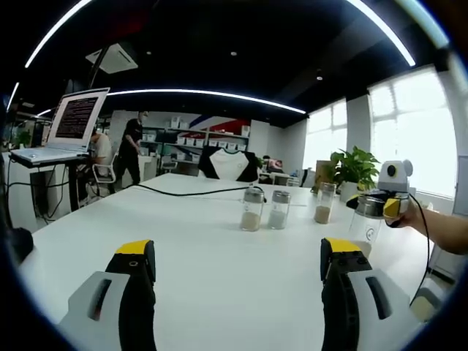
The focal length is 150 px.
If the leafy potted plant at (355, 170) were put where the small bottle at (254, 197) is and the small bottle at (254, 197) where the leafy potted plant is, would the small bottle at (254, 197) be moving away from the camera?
yes

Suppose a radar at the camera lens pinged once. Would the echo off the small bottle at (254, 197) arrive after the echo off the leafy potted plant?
no

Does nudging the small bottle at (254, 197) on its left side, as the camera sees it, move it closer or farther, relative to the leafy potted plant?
closer

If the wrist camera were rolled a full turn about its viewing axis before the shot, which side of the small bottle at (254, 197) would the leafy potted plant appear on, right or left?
right

